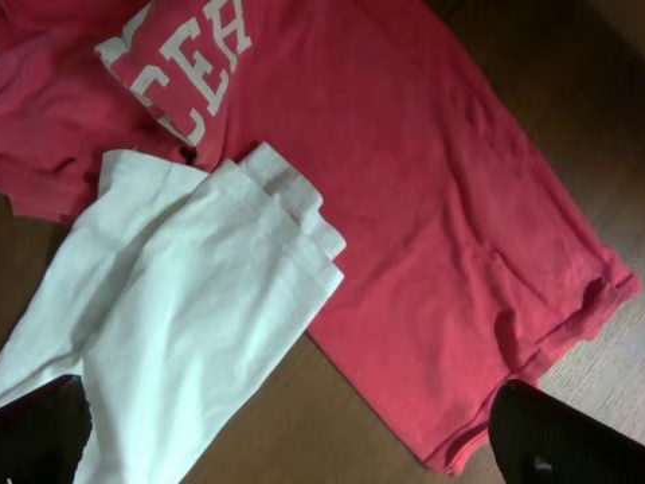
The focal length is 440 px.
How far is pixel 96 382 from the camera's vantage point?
0.935ft

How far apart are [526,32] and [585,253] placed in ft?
0.61

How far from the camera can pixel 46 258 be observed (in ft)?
0.98

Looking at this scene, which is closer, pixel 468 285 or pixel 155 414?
pixel 155 414

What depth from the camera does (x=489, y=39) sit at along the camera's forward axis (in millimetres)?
357

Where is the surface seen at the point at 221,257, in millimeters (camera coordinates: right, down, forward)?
(-72, 11, 302)

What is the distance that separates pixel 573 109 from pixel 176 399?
0.39 metres

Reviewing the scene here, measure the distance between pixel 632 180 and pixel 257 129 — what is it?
0.32 metres

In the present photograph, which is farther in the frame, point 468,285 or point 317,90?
point 468,285

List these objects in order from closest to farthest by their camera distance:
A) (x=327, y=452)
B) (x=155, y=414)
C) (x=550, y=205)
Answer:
(x=155, y=414), (x=327, y=452), (x=550, y=205)

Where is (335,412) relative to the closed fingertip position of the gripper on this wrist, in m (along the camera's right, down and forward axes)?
(0.017, 0.098, 0.248)

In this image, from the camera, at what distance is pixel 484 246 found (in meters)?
0.36

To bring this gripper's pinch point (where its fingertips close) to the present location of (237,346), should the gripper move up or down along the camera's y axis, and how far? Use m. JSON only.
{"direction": "down", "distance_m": 0.039}

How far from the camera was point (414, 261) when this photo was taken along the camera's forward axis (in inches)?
13.75

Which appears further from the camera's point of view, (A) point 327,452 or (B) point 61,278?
(A) point 327,452

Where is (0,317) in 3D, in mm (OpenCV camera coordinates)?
(-230, 54, 292)

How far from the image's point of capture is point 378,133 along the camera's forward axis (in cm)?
34.0

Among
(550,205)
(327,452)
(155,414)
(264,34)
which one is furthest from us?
(550,205)

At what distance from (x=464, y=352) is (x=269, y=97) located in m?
0.25

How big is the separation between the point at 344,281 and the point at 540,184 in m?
0.18

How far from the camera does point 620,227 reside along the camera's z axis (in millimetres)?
386

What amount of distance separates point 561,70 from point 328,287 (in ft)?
0.87

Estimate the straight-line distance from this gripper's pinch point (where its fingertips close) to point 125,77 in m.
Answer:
0.22

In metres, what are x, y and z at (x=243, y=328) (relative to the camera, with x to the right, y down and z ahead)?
(-0.056, 0.061, 0.305)

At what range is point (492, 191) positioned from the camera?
1.175 feet

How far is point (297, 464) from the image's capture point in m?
0.34

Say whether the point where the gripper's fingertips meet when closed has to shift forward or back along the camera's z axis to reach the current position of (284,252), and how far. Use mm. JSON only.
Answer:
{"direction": "forward", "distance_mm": 214}
